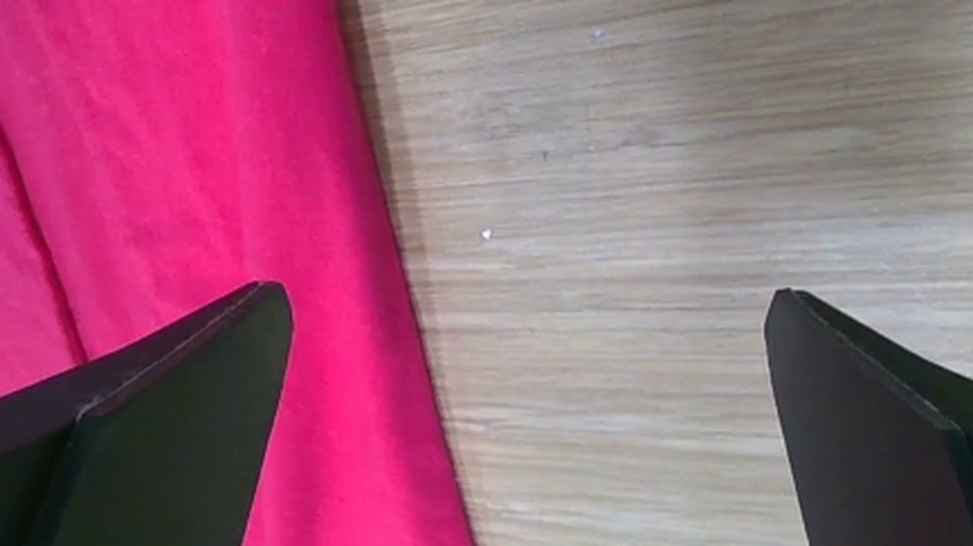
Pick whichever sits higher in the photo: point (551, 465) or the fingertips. The fingertips
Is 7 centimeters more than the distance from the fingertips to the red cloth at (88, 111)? Nope
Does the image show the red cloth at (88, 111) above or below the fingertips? Above
